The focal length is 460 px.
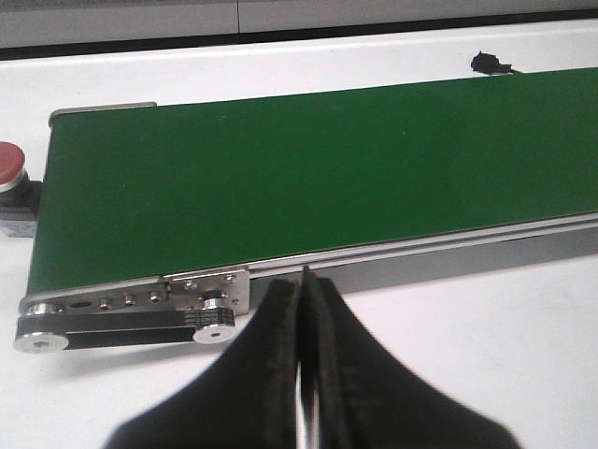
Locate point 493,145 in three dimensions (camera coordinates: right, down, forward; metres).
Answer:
(0.151, -0.045, 0.358)

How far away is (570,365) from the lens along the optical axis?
1.087ft

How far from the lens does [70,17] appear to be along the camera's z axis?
18.53 inches

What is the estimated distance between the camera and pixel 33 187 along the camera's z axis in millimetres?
346

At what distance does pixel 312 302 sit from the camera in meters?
0.106

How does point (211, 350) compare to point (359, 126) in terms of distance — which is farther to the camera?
point (359, 126)

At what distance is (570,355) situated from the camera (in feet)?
1.099

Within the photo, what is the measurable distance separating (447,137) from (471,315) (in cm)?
13.7

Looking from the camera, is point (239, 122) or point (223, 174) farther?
point (239, 122)

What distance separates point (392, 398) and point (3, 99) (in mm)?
510

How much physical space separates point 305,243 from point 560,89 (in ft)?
0.906

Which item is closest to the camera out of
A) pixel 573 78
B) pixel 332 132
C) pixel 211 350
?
pixel 211 350

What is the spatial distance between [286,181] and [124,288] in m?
0.127

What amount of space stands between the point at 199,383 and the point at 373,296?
0.296 metres

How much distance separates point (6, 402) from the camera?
0.974 feet

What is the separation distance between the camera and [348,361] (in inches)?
2.99

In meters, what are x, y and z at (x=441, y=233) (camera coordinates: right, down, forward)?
(0.095, 0.020, 0.309)

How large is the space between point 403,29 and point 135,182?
0.394 metres

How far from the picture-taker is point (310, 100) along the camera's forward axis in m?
0.377

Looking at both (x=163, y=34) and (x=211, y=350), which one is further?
(x=163, y=34)

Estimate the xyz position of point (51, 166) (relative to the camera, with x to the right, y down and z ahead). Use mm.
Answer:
(-174, -26, 325)

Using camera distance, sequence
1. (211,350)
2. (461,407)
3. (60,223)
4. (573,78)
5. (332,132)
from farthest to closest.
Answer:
1. (573,78)
2. (332,132)
3. (211,350)
4. (60,223)
5. (461,407)

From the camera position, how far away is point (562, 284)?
36.9 centimetres
